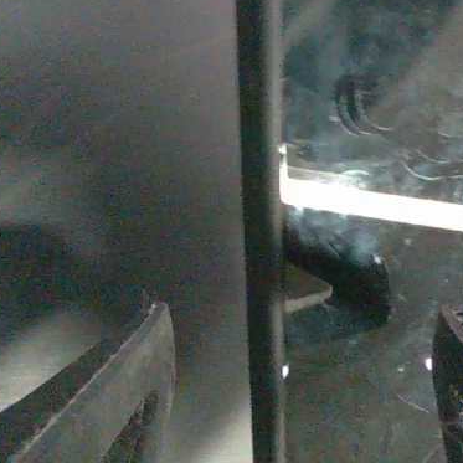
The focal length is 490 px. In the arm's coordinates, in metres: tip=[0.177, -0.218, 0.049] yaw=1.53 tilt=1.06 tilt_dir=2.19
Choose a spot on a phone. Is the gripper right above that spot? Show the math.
Phone: pixel (402, 3)
Going straight down, the gripper lands at: (303, 337)
Offset right in the picture ≈ -0.004 m
Offset up in the picture ≈ 0.061 m
Picture right, in the arm's axes = (cos(yaw), sin(yaw)) = (cos(1.53), sin(1.53)) = (0.041, 0.999)
Picture up, in the arm's axes = (-sin(yaw), cos(yaw)) = (-0.999, 0.041)
Move = offset right × picture right + offset up × picture up = -0.004 × (0.041, 0.999) + 0.061 × (-0.999, 0.041) = (-0.061, -0.001) m
New position = tip + move = (0.177, -0.218) + (-0.061, -0.001) = (0.116, -0.219) m
Length of the move = √((-0.061)² + (-0.001)²) = 0.061 m
Lined up (within 0.02 m)? 0.061 ≥ 0.02, so no
